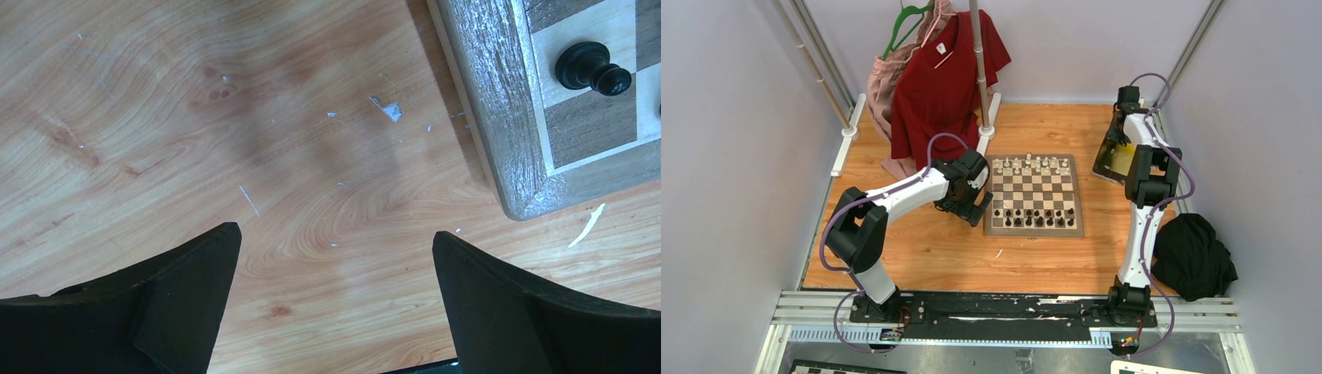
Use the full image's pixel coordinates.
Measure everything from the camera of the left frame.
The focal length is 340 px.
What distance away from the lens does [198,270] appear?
0.349 ft

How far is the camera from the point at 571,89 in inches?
4.62

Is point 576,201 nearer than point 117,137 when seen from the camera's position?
Yes

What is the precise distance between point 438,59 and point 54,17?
0.538 feet

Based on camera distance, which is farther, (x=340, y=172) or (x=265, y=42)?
(x=340, y=172)

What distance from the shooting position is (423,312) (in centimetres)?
24.6

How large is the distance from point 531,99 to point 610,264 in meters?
0.15

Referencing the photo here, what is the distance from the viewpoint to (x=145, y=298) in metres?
0.08

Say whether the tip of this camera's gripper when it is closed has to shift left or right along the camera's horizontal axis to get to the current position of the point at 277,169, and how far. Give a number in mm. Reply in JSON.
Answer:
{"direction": "left", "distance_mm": 31}

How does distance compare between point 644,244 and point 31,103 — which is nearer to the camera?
point 31,103

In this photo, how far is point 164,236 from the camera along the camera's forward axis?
213 mm

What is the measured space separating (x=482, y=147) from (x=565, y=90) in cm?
3.5

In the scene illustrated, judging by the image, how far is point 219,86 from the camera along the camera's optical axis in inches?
6.10

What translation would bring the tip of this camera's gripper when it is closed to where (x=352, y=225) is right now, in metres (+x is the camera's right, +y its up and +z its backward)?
(0.010, -0.002, -0.051)

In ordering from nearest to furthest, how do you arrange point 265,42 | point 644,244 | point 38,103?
point 265,42, point 38,103, point 644,244

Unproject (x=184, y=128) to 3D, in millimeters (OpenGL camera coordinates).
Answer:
(-76, 31, -168)

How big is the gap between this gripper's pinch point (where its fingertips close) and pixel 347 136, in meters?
0.05

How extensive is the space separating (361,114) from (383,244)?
0.09 metres

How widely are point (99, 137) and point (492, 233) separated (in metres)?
0.23

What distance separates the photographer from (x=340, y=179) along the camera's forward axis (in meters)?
0.18

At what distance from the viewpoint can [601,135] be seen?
0.13 meters

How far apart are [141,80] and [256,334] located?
8.20 inches

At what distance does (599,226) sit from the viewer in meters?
0.19

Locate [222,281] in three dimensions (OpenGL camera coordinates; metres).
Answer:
(-0.044, -0.035, -0.128)

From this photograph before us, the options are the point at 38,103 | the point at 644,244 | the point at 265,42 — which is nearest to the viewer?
the point at 265,42

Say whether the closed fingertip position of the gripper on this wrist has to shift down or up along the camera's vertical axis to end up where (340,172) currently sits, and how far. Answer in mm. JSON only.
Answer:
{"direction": "up", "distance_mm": 28}

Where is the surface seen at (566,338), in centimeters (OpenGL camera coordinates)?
(4.2, -2.7, -6.1)
